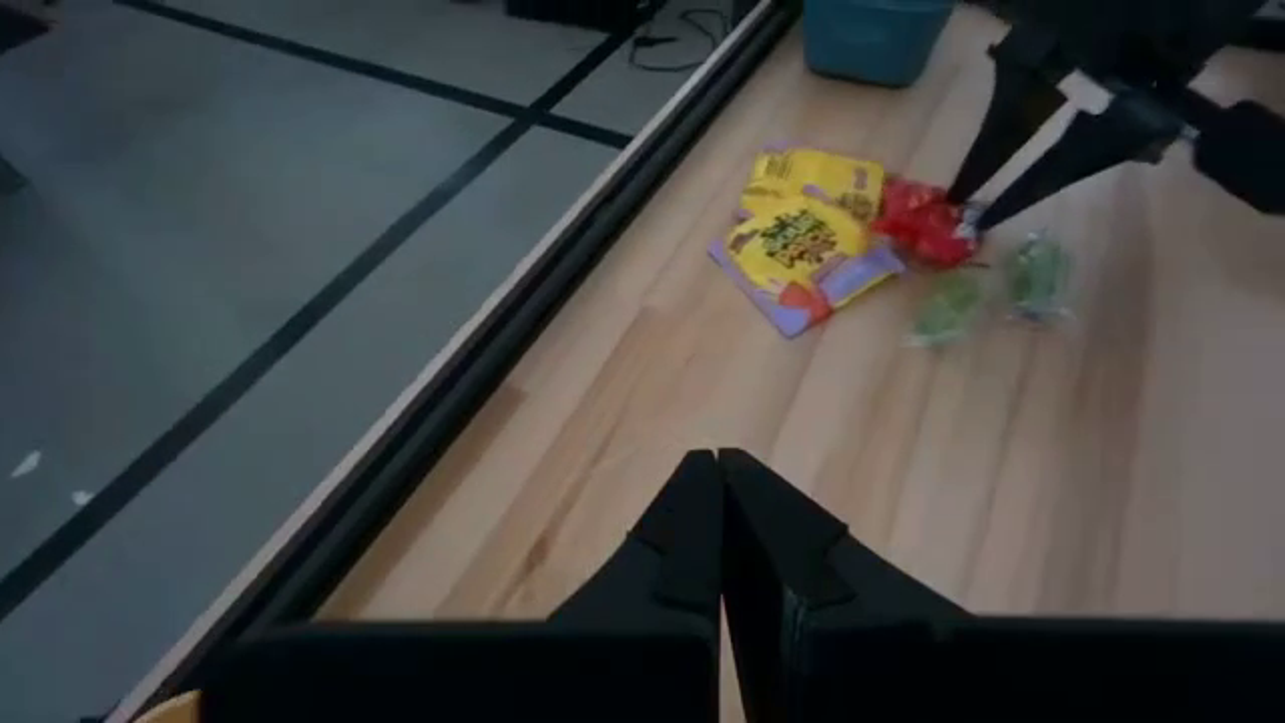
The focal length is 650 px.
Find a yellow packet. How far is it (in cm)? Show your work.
Location: (800, 171)
Edges: (751, 179), (881, 188)
Apparent span = sqrt((881 - 751)^2 + (188 - 179)^2) = 130 px
Physical span ≈ 7.8 cm
Distance = focal length * physical span / apparent span = 650 * 7.8 / 130 = 39.0 cm
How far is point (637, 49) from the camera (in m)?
2.163
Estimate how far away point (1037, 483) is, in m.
0.276
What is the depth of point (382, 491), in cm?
26.9
